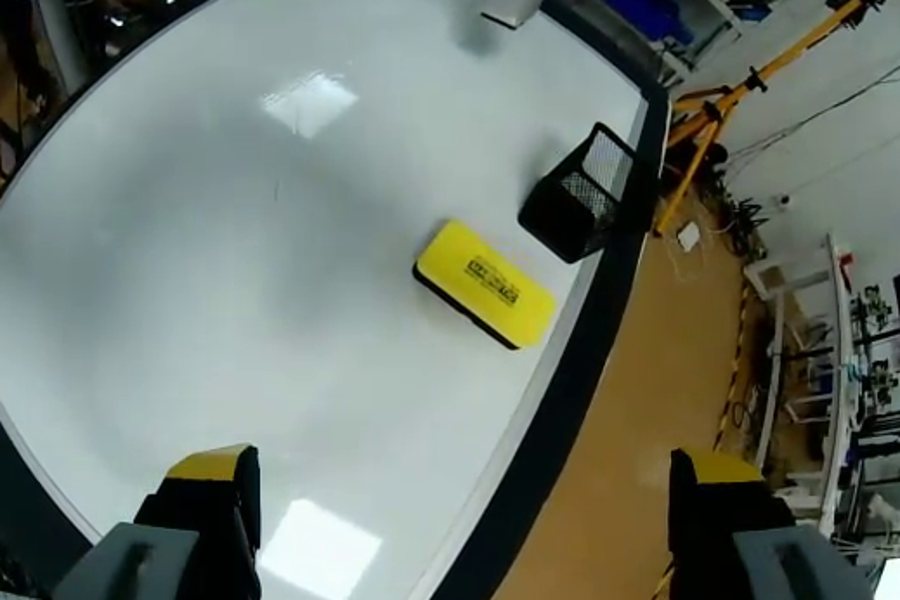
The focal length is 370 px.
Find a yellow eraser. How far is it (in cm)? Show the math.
Position in the image: (465, 271)
Endpoints: (430, 244), (544, 330)
Span in the image = √((544 − 430)² + (330 − 244)²) = 143 px
Actual span ≈ 10.9 cm
Depth = focal length × actual span / span in the image = 370 × 10.9 / 143 = 28.2 cm
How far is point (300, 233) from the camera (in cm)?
25.6
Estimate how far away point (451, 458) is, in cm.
25.4
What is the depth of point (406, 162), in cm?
30.5
